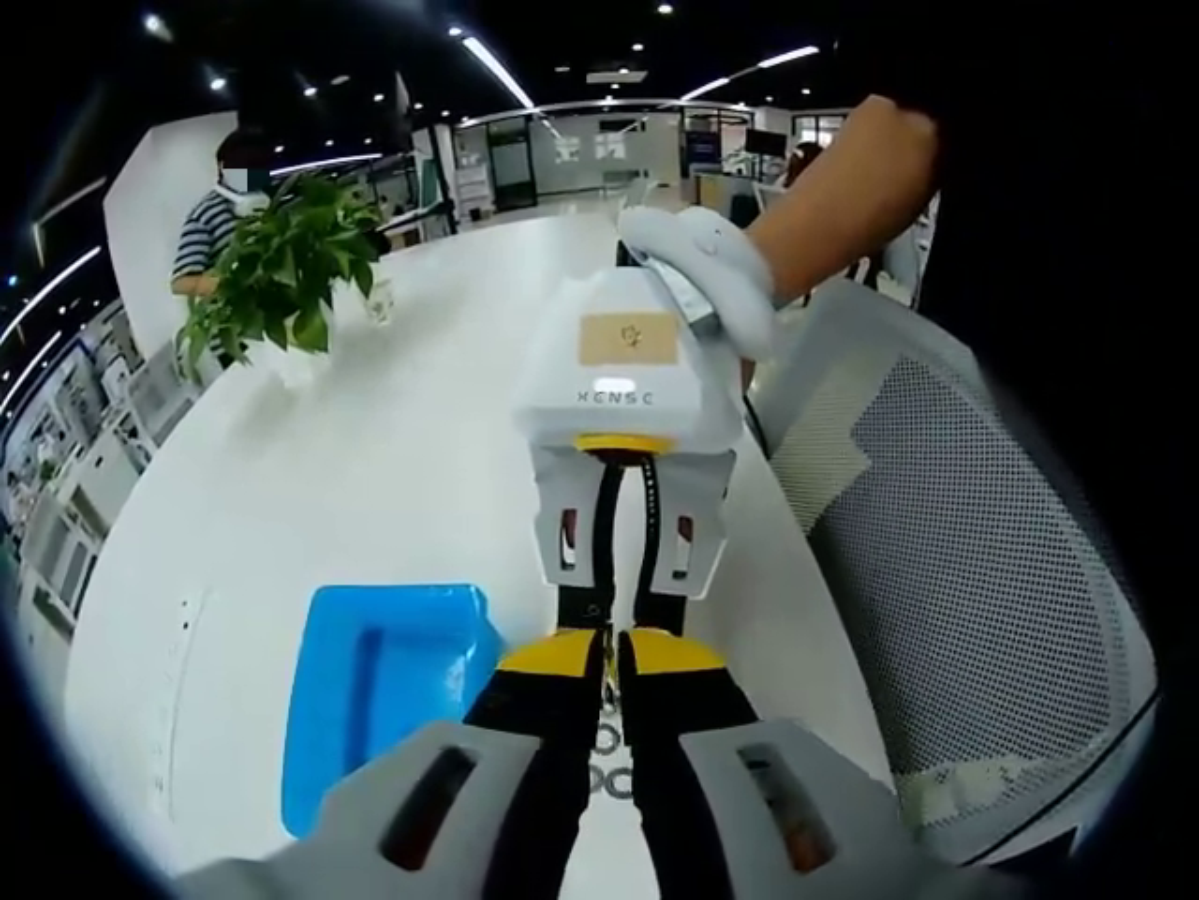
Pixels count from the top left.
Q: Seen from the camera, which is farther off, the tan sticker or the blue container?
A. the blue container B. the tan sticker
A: A. the blue container
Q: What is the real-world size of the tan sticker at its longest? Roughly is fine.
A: 1 inch
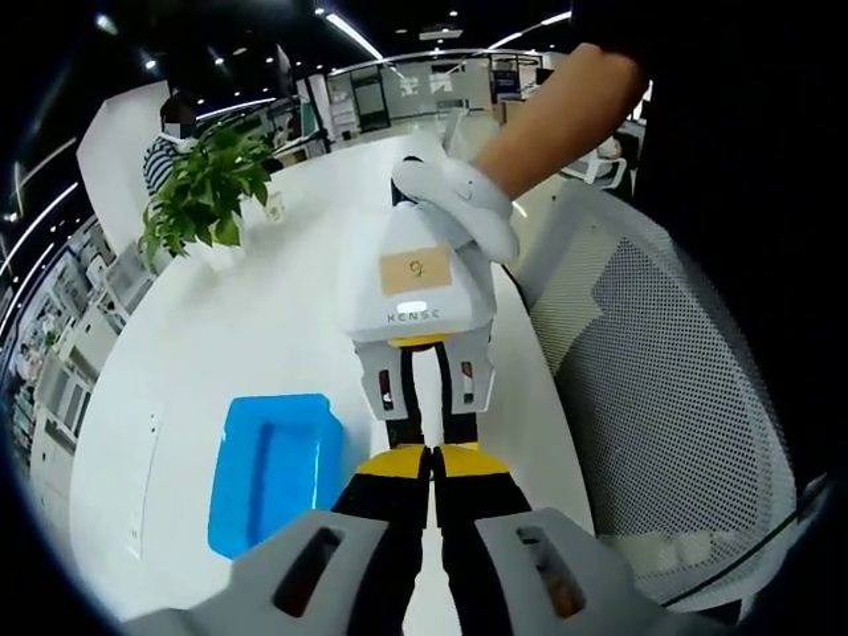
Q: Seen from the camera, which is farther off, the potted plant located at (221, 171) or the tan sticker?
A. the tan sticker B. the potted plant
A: B. the potted plant
